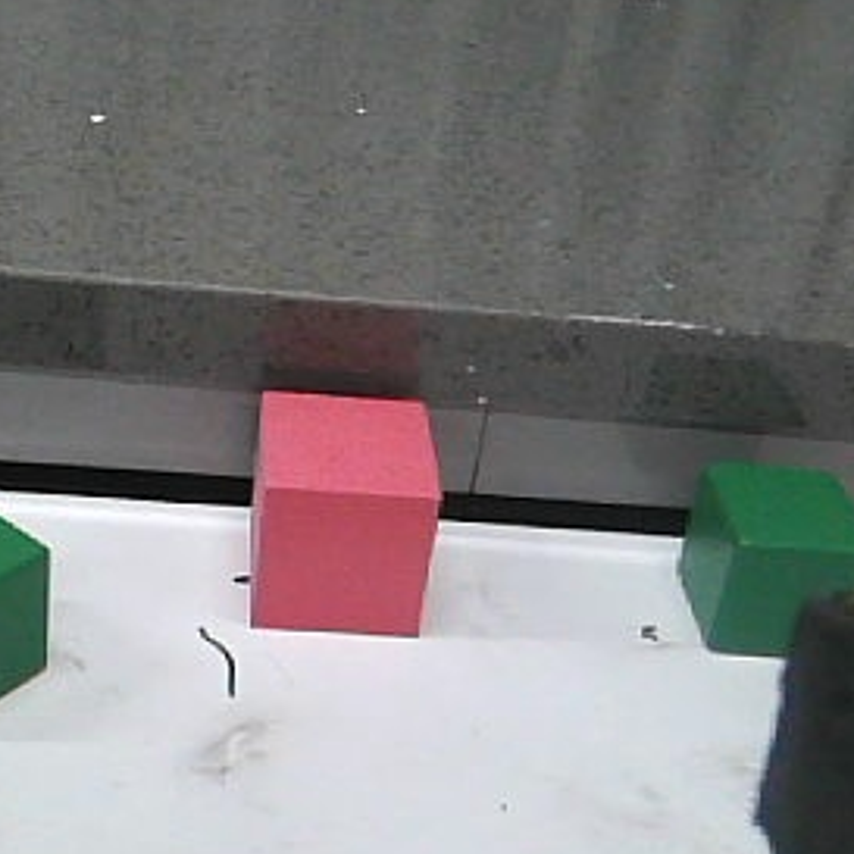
1. Let's figure out how wide the pink cube at (348, 486) is. (in centimetres)
6.0
